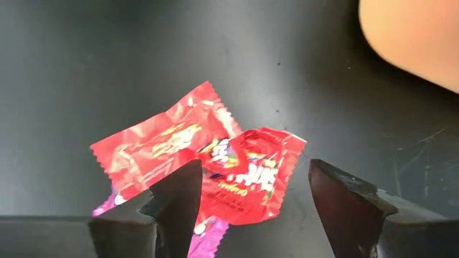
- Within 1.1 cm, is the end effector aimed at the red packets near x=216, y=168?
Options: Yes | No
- No
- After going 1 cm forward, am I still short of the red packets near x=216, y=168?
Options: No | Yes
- Yes
